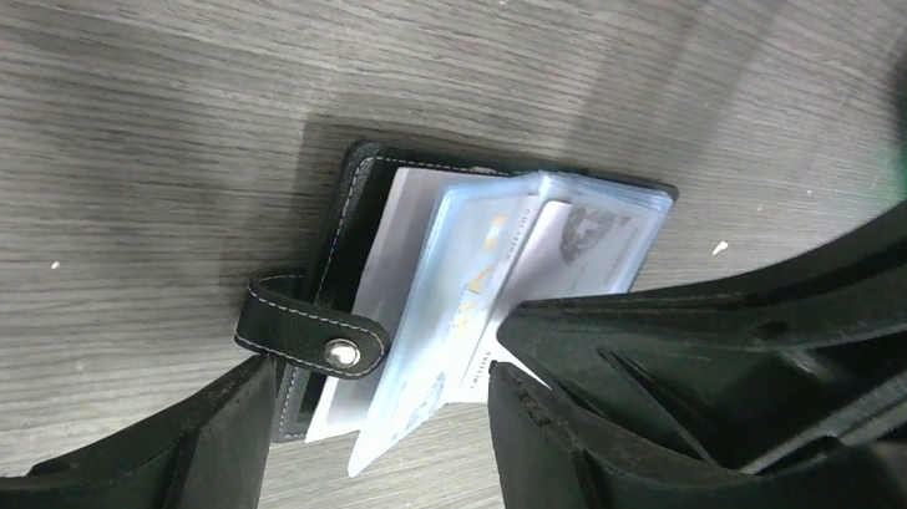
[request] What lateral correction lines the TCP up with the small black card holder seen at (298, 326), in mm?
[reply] 20 mm to the left
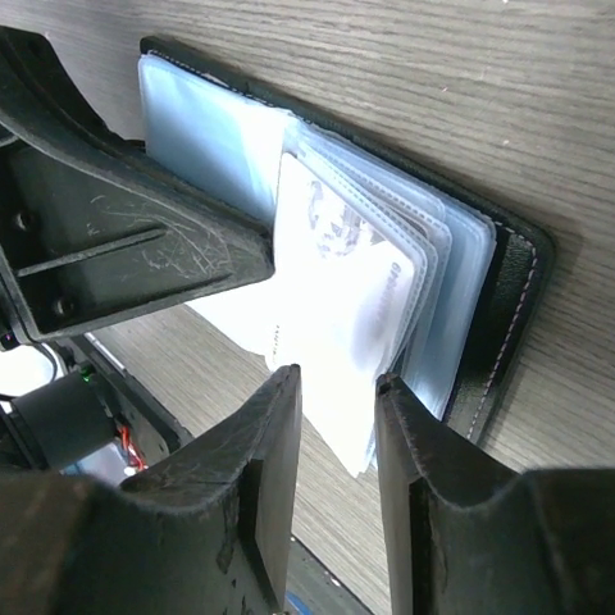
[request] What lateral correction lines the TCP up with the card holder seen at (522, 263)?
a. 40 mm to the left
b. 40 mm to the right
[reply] b
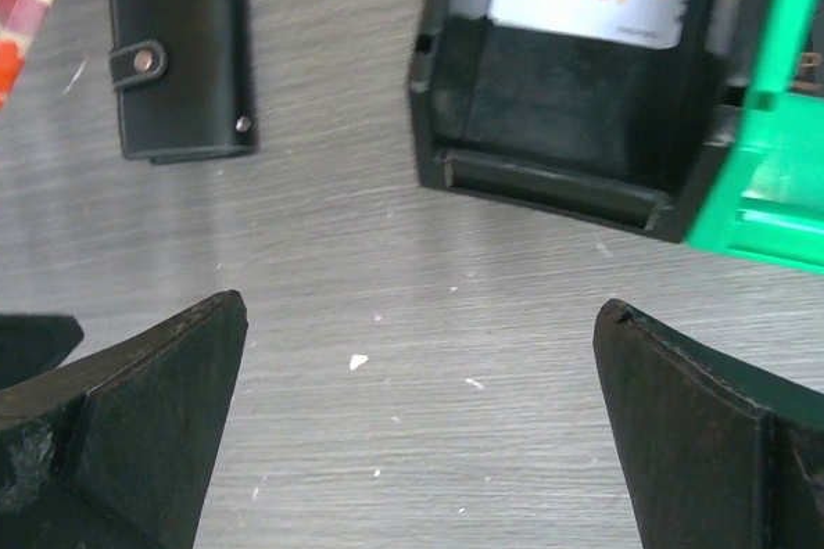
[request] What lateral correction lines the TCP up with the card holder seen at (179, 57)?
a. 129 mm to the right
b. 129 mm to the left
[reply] b
